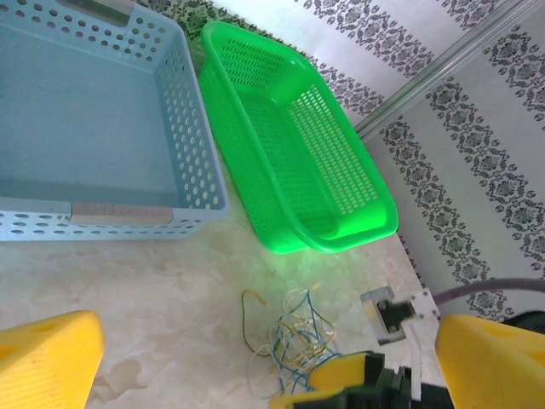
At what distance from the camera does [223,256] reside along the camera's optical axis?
1.335 feet

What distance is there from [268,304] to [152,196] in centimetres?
19.0

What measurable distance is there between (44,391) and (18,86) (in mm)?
385

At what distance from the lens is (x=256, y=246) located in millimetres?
448

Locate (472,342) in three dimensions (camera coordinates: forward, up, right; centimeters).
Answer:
(8.0, -3.3, 4.9)

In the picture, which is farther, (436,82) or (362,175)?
(436,82)

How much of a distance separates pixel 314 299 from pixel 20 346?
425 millimetres

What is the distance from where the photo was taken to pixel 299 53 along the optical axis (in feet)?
2.04

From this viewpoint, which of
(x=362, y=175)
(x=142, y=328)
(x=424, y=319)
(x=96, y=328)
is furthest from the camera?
(x=362, y=175)

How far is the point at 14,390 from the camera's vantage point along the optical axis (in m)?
0.06

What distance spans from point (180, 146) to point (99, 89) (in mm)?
122

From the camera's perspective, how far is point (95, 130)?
379 mm

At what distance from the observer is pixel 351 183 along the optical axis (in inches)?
22.87

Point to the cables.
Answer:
[287, 334]

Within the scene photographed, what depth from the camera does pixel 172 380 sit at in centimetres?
30.3

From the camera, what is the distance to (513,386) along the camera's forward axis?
6.7 cm

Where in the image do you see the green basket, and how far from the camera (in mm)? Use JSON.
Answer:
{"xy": [289, 146], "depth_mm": 616}

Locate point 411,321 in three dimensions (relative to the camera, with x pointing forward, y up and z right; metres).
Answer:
(0.243, -0.083, 0.106)

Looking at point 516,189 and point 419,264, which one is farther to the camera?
point 419,264
